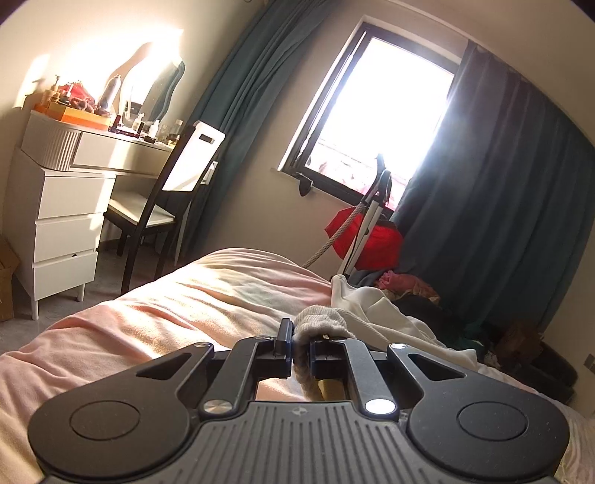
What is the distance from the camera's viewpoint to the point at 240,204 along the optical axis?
1.83 meters

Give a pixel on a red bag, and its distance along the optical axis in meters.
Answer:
[372,241], 1.381 meters

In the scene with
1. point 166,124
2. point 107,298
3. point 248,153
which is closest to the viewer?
point 107,298

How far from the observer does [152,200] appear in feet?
3.56

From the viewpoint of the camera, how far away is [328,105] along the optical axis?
1745 millimetres

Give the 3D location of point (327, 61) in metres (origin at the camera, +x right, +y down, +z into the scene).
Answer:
(0.190, -1.399, 1.589)

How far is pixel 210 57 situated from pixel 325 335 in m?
2.04

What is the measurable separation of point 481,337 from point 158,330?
1.55 meters

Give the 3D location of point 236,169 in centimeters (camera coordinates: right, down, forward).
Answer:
(-42.5, -60.0, 173.8)

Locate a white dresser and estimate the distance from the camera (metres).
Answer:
[67,209], 0.706 metres

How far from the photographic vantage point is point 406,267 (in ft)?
5.23

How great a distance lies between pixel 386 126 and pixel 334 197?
0.65 meters

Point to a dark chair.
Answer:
(156, 209)

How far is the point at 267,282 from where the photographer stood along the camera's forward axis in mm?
572

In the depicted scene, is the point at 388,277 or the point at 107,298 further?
the point at 388,277

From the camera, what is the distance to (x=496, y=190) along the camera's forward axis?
1.45 m

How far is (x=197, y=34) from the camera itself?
1.20 m

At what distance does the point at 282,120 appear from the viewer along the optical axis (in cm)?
171.2

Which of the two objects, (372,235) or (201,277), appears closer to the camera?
(201,277)

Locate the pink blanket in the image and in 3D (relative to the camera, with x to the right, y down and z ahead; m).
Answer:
[167, 305], at (-0.182, 0.062, 0.345)

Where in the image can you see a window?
(376, 115)

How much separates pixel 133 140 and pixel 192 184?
48.0 centimetres
